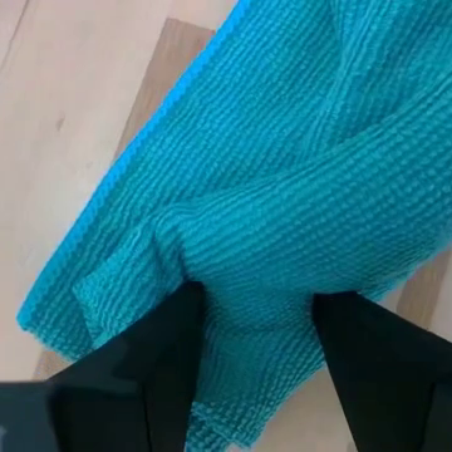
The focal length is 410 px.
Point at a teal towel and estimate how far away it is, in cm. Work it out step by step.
Location: (247, 269)
Edge pixels: (207, 44), (416, 267)
Apparent span = √((416 - 207)² + (267 - 44)²) = 306 px
Actual span ≈ 7.1 cm
Depth = focal length × actual span / apparent span = 410 × 7.1 / 306 = 9.5 cm
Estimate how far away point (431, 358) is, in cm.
6.4
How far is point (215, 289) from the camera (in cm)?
9.5
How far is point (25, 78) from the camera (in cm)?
10.2
